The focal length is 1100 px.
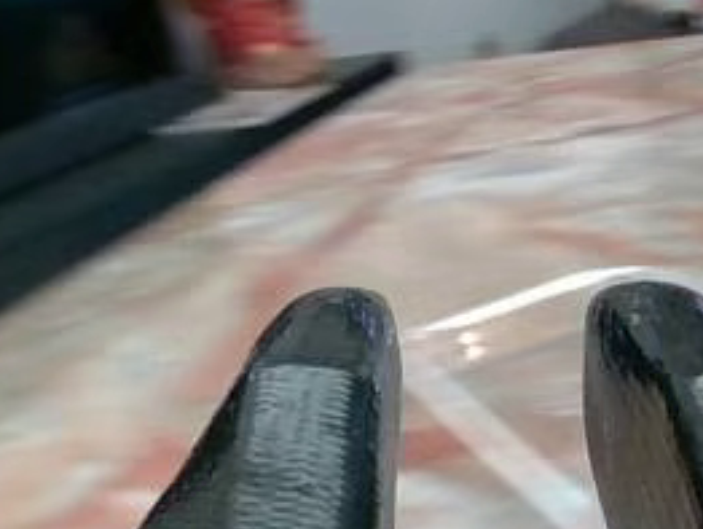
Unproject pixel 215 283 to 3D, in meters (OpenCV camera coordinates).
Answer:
(-0.067, 0.009, 0.556)

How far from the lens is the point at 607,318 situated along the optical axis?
3.55 inches

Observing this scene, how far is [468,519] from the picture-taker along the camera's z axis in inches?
11.97

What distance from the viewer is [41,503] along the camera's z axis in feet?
1.228

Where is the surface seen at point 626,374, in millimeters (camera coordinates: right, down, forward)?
(21, 8, 83)

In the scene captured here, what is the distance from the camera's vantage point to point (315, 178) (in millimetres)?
727

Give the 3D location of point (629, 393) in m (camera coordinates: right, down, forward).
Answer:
(0.021, 0.010, 0.082)

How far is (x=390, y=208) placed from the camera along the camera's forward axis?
618 millimetres

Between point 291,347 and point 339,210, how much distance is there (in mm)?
558

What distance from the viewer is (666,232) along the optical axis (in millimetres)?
492

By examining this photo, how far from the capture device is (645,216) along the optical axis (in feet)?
1.703

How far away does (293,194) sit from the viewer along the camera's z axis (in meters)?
0.699

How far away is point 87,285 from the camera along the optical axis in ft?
1.964

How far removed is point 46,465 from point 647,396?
35.5cm
